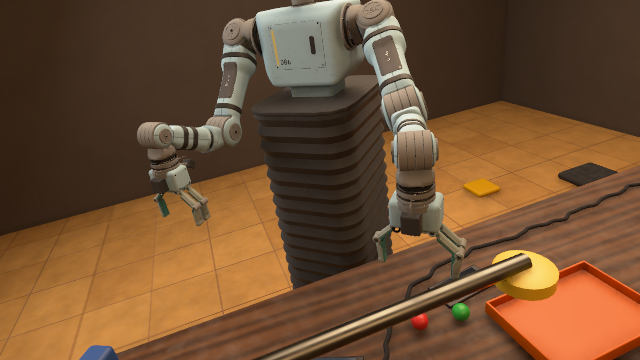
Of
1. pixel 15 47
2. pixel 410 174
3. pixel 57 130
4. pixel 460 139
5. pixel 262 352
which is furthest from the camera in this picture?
pixel 460 139

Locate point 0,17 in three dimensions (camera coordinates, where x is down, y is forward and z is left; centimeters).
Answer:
(-107.8, 254.5, 212.0)

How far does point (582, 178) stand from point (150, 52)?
3.175 m

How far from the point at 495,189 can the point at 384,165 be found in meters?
1.547

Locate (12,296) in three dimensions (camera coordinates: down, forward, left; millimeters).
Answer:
(701, 2309, 1851)

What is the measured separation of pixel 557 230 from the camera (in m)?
0.979

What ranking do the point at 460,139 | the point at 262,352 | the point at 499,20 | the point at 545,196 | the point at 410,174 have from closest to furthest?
the point at 410,174
the point at 262,352
the point at 545,196
the point at 460,139
the point at 499,20

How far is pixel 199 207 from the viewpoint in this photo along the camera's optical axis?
93.7 centimetres

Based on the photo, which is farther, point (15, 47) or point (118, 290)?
point (15, 47)

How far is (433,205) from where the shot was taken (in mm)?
610

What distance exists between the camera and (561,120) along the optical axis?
3.520m

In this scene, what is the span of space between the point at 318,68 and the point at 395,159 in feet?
1.771

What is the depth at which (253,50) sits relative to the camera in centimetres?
116.0

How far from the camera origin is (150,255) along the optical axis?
249.3cm

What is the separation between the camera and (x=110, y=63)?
9.372ft

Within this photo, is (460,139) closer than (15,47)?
No

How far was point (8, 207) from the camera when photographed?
2.988 metres

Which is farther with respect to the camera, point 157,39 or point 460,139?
point 460,139

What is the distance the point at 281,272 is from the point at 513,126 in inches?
104.35

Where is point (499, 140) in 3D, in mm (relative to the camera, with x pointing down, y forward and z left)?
(-342, 3321, -1554)

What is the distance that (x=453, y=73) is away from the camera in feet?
12.826

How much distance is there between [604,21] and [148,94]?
11.918 ft

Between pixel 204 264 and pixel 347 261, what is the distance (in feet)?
4.571
